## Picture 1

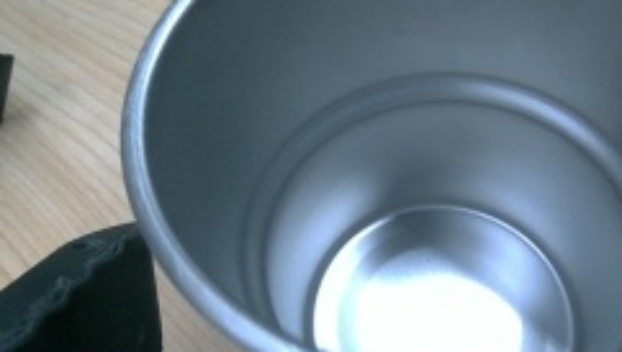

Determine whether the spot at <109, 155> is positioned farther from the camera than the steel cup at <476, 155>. Yep
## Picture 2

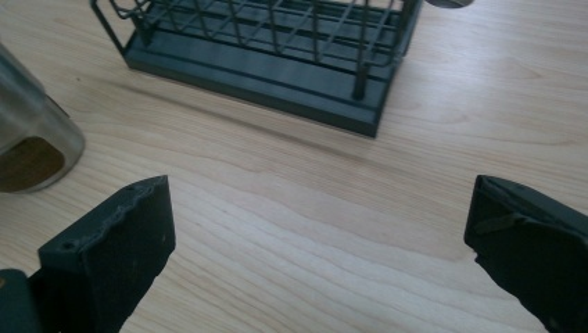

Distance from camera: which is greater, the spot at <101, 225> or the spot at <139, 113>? The spot at <139, 113>
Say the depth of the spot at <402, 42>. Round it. 20 cm
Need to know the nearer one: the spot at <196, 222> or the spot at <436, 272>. The spot at <436, 272>
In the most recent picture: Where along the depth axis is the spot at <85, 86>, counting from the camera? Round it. 27 cm
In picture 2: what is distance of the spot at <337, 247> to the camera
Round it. 17 cm
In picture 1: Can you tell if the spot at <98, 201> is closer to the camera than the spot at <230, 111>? Nope
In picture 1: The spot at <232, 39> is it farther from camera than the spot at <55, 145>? Nope
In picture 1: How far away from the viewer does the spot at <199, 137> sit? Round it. 8 cm
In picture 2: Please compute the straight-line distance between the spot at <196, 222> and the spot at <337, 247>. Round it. 9 cm
